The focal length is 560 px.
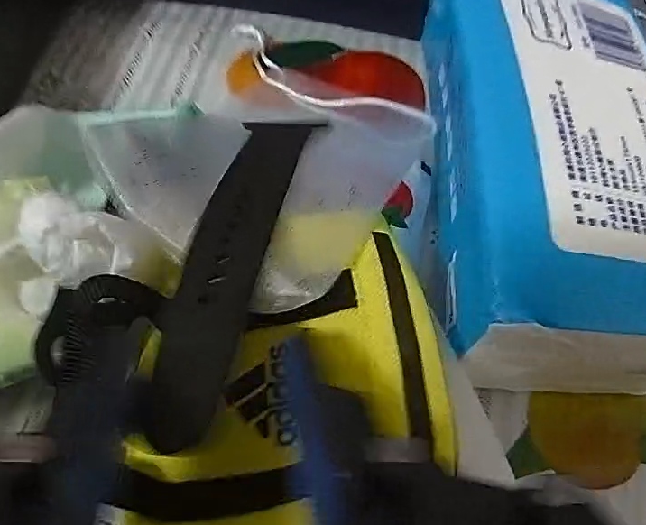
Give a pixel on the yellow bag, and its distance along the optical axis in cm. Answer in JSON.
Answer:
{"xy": [277, 483], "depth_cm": 10.3}

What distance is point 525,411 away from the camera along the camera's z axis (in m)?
0.17

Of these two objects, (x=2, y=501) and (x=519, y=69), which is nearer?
(x=2, y=501)

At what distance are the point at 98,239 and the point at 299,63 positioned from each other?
0.14m

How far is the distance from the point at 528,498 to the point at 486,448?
2.11 inches

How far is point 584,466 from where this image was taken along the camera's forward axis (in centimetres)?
16.2

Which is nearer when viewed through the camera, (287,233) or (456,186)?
(287,233)

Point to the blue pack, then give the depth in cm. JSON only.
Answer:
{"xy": [567, 166], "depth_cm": 14.2}

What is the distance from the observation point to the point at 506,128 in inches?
5.80

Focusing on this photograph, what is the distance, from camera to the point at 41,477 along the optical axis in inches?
2.77

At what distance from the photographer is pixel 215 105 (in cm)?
21.3

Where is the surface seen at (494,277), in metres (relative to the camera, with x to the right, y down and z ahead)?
(0.041, 0.004, 0.128)

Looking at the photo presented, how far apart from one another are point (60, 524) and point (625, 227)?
14.3 cm

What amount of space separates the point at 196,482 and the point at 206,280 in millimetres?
42

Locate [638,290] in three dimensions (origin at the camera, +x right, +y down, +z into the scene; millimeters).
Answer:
(82, 9, 128)

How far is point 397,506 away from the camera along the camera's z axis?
0.08 meters

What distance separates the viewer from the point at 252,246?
12.4 cm

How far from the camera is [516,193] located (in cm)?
13.7

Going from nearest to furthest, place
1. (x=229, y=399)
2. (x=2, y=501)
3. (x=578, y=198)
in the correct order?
(x=2, y=501) → (x=229, y=399) → (x=578, y=198)
